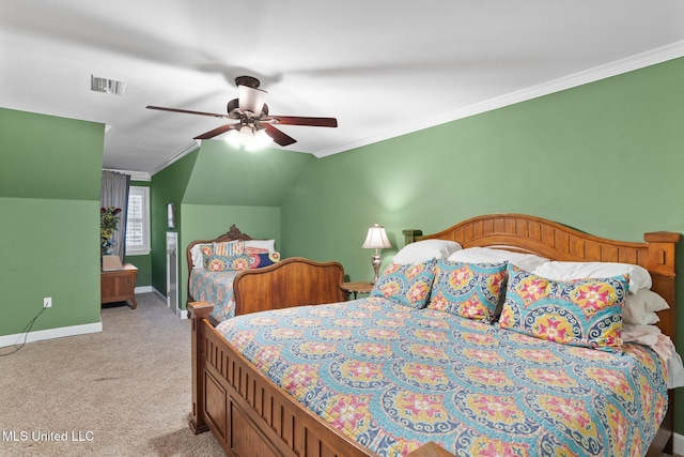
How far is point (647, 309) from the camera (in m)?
2.035
